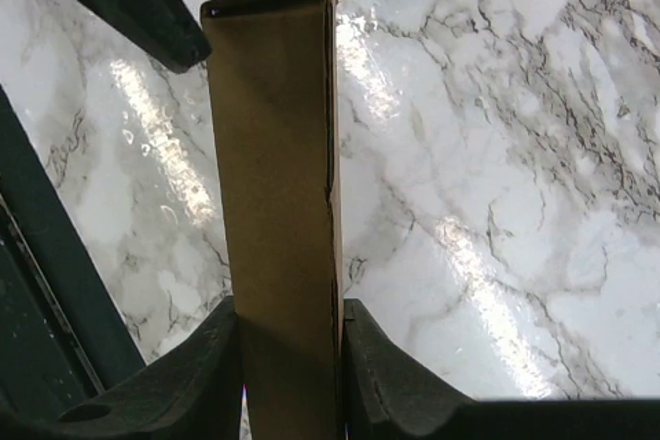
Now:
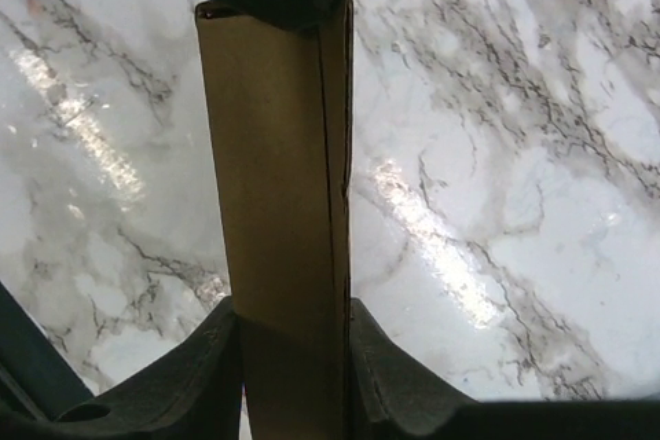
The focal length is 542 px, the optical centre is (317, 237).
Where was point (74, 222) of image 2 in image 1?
[167, 223]
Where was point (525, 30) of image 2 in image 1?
[606, 100]
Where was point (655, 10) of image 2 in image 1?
out of view
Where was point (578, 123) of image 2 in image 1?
[650, 192]
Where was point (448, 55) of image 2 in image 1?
[529, 115]
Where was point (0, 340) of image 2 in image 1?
[84, 320]
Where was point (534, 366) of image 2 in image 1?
hidden
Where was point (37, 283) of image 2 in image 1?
[125, 274]
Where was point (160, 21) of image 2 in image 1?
hidden
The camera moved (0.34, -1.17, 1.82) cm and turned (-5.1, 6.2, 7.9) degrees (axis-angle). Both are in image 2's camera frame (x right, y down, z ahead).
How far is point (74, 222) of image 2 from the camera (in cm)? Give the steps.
In image 1: (167, 223)
Lens distortion: small
Corrected for the turn = (167, 223) rotated by (5.1, -6.2, -7.9) degrees = (97, 199)
Parallax in x = 97 - 74 = 23 px
Pixels from centre = 97 - 317 = -220 px
Depth = (focal length * move right - pixels from centre * move ahead) / parallax = (542 * 0.34 - (-220) * 1.82) / 23 = (184.28 - (-400.4)) / 23 = 584.68 / 23 = 25.4 cm
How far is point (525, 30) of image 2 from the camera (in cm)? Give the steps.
In image 1: (606, 100)
Lens distortion: small
Corrected for the turn = (606, 100) rotated by (5.1, -6.2, -7.9) degrees = (518, 21)
Parallax in y = 21 - 30 = -9 px, too small to triangulate
Depth by eye ≈ 24.8 cm
